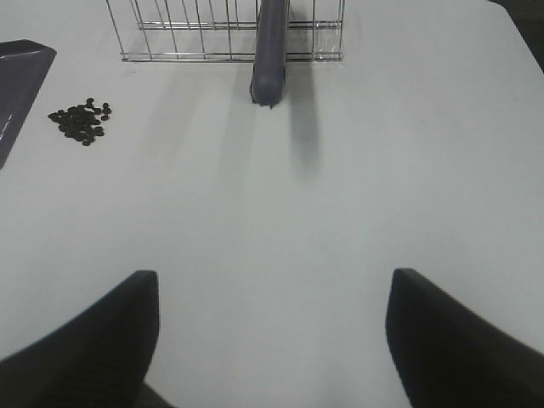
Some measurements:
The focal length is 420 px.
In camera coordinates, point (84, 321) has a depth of 3.4 inches.
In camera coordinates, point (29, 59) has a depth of 22.7 inches.
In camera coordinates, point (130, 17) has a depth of 25.5 inches.
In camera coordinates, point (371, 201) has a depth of 16.5 inches.
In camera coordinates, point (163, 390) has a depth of 12.5 inches.
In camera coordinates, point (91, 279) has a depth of 14.8 inches.
